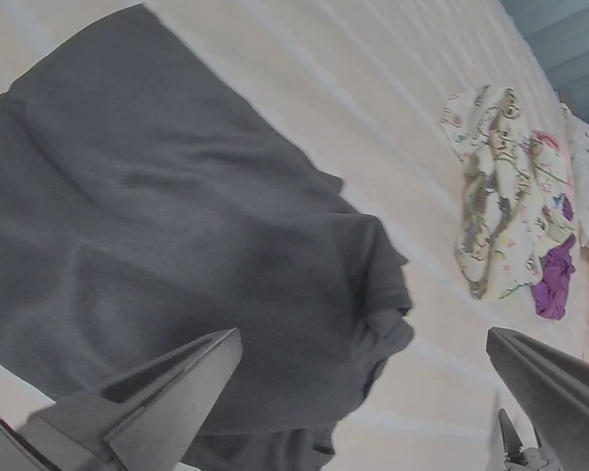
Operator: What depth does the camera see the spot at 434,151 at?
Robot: 269 millimeters
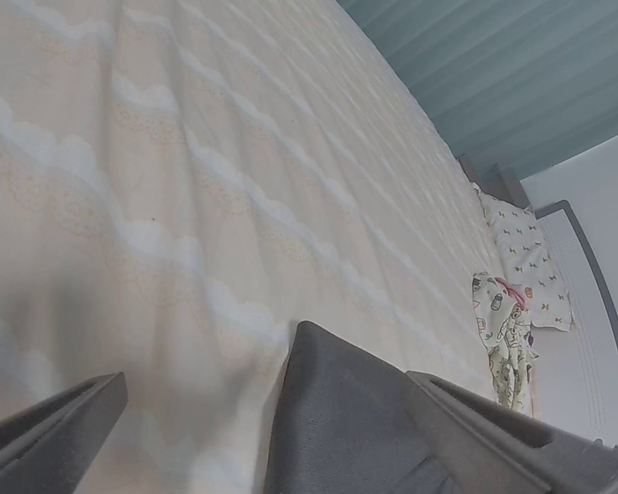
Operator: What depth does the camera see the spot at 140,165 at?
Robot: 127 millimeters
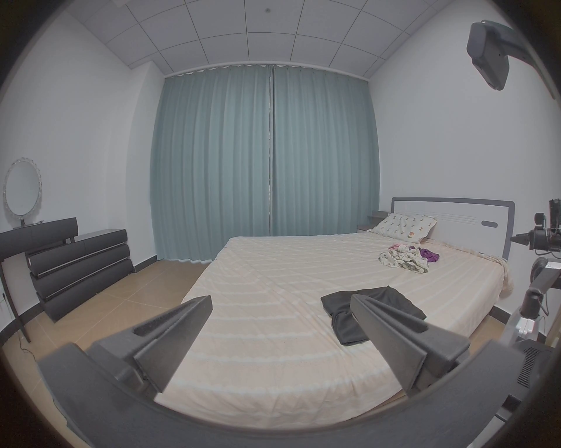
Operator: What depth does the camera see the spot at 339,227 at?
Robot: 2024 millimeters
